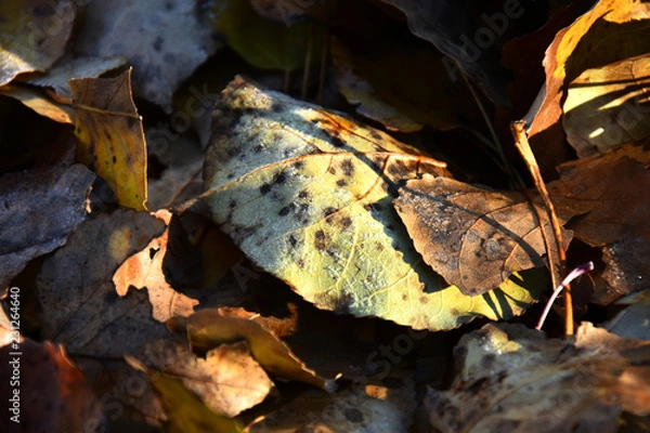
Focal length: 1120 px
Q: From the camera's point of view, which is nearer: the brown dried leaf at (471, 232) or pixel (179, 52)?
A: Pretty sure it's the brown dried leaf at (471, 232).
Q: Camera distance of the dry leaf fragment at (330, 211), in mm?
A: Approximately 241mm.
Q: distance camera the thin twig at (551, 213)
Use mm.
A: That's 238mm.
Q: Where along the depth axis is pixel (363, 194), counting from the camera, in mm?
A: That's 245mm.
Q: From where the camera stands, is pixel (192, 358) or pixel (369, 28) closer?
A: Pixel (192, 358), by the look of it.
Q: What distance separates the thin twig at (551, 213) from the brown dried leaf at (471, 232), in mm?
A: Just about 17mm.
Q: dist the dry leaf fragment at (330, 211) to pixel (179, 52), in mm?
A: Estimated: 74mm.
